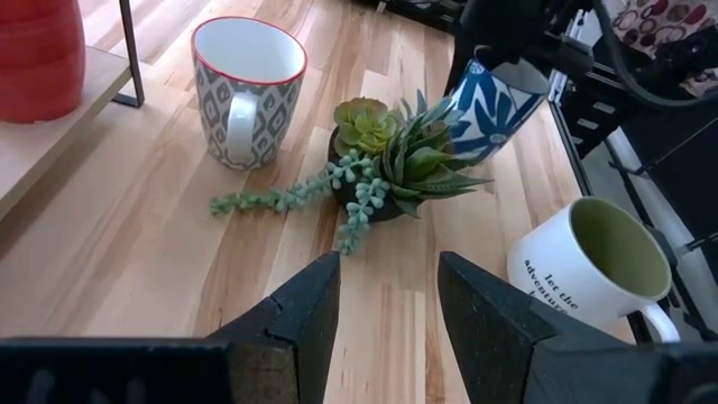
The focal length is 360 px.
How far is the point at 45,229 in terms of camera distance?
0.251 metres

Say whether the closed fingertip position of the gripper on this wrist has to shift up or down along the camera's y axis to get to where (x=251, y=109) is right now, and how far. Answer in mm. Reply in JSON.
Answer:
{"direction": "up", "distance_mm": 84}

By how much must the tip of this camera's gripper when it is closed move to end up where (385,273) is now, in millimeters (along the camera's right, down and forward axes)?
(11, 40, 206)

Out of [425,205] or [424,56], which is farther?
[424,56]

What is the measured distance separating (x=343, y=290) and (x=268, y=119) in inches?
5.79

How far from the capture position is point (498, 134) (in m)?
0.374

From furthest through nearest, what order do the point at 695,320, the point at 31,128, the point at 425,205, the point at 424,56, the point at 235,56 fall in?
the point at 695,320 → the point at 424,56 → the point at 425,205 → the point at 235,56 → the point at 31,128

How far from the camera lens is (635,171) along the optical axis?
2313 mm

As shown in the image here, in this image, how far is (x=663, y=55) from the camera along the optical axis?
2.166ft

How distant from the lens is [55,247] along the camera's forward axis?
0.809ft

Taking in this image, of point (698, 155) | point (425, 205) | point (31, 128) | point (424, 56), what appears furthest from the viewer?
point (698, 155)

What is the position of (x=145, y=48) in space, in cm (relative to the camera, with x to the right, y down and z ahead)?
(-23.4, -16.9, 38.9)

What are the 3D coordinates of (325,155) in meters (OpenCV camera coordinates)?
(-0.037, -0.052, 0.377)

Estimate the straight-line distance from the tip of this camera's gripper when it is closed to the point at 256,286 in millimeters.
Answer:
192

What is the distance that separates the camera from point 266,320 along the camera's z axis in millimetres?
64

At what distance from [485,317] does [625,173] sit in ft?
8.996

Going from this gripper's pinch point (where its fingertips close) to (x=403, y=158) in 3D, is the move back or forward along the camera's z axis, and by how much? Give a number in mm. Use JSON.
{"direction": "forward", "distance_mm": 154}

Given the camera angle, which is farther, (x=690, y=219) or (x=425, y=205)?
(x=690, y=219)

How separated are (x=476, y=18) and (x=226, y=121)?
8.45 inches

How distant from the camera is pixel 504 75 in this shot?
0.341m

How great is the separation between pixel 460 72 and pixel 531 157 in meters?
0.195

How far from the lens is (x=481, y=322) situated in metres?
0.078

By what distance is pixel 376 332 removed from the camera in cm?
28.1

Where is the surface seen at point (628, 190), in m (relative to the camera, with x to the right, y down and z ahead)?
(1.617, -0.092, 2.176)

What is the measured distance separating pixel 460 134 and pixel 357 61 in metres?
0.204

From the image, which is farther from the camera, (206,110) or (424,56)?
(424,56)

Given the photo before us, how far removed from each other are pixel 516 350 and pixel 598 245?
13.33 inches
